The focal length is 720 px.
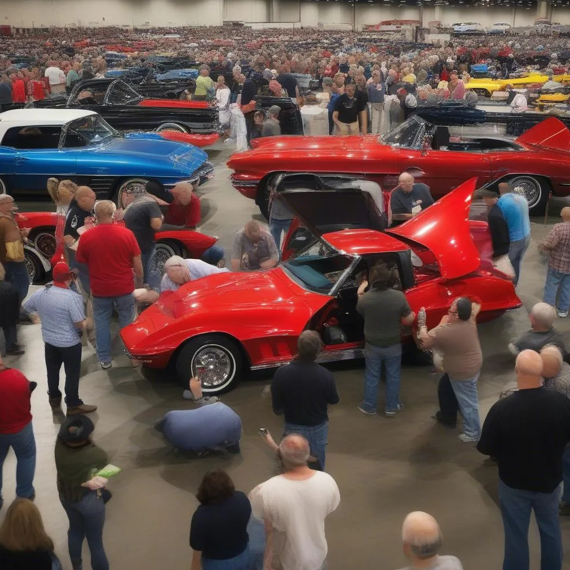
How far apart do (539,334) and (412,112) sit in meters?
11.2

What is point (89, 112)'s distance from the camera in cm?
1220

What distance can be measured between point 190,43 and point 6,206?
25.0 m

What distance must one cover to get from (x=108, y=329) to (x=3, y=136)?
19.6 feet

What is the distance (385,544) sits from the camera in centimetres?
481

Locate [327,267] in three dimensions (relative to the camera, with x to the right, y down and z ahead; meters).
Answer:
(0.43, -0.18, 7.20)

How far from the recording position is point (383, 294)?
6024mm

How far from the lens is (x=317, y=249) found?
7449 mm

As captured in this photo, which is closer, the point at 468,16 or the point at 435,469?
the point at 435,469

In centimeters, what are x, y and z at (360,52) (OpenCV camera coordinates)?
(325, -1007, 3112)

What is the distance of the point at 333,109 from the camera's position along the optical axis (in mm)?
15281

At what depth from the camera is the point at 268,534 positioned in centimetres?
380

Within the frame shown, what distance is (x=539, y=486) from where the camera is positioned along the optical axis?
4076 mm

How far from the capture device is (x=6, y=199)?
300 inches

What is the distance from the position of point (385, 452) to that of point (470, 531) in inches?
42.5

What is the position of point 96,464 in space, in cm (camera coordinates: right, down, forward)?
(-109, 105, 419)

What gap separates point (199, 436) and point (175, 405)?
0.95 meters

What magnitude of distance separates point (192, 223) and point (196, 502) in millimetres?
5049

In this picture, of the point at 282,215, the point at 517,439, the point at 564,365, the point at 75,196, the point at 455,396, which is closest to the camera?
the point at 517,439

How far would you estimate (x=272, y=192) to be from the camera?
9.27 meters

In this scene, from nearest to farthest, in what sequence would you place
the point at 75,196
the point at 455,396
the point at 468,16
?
the point at 455,396, the point at 75,196, the point at 468,16

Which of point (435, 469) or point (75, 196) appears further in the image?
point (75, 196)

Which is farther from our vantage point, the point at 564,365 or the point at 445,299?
the point at 445,299
